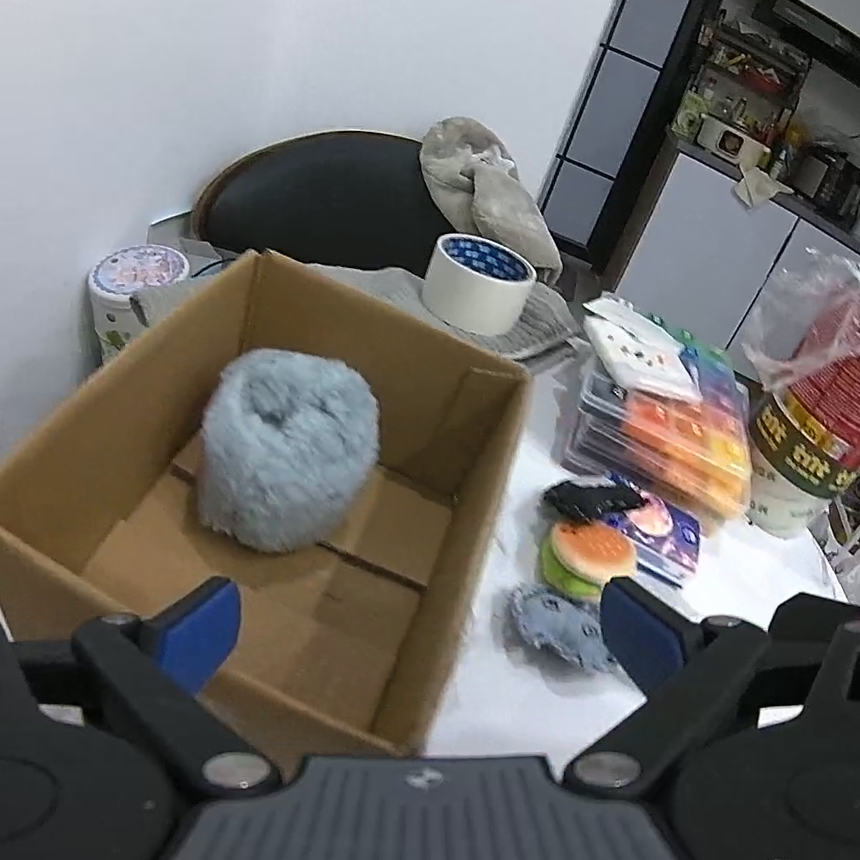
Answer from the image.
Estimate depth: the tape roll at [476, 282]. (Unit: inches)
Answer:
Roughly 18.6 in.
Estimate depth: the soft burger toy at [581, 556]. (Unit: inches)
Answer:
Roughly 12.3 in.
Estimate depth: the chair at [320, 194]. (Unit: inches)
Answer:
Roughly 33.7 in.
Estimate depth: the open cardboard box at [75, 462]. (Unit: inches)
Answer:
Roughly 8.3 in.
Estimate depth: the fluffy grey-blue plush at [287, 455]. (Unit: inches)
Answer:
Roughly 10.1 in.
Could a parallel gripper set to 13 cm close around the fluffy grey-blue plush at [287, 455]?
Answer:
Yes.
